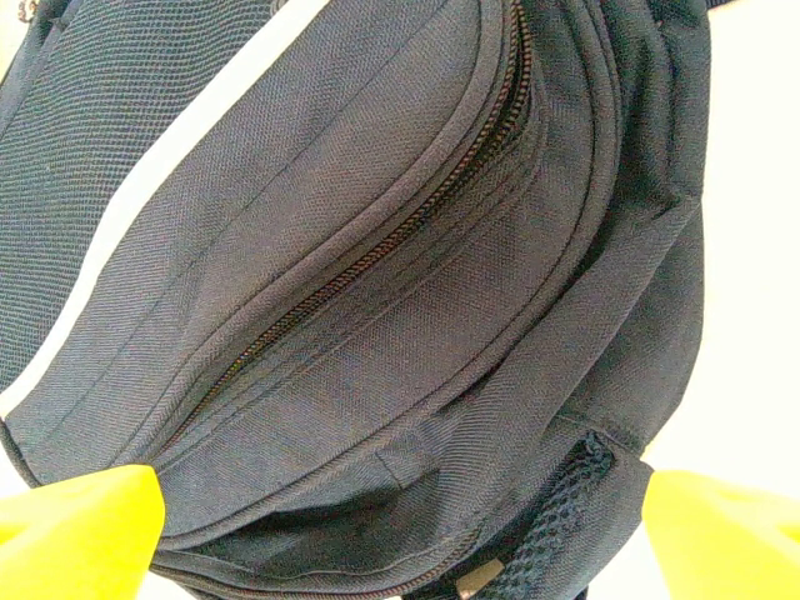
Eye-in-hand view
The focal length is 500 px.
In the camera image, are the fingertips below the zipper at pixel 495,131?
yes
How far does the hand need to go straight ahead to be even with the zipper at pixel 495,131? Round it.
2 in
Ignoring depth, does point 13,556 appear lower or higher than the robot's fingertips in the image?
lower
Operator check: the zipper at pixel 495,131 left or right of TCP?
right
